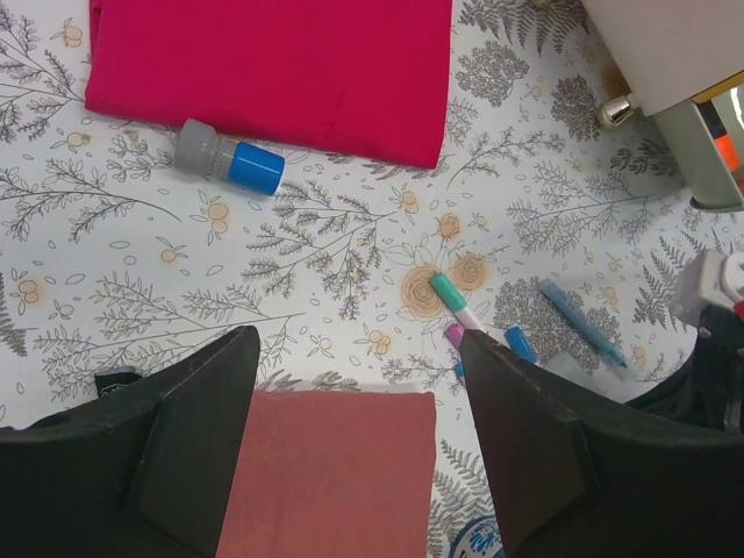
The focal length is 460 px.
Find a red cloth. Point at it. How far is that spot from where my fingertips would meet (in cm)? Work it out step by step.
Where the fingertips would meet: pixel (358, 338), depth: about 14.9 cm
Red cloth: pixel (347, 76), depth: about 32.1 cm
Forward = object depth - fingertip depth = 32.1 - 14.9 = 17.2 cm
Right of the fingertips: about -1.0 cm
Down from the fingertips: about -16.5 cm
Total distance = sqrt(forward^2 + right^2 + down^2) = sqrt(17.2^2 + (-1.0)^2 + (-16.5)^2) = 23.9 cm
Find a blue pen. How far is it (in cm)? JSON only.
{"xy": [549, 287], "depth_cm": 37.1}
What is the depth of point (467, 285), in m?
0.353
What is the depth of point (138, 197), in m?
0.286
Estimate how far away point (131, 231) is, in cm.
28.2
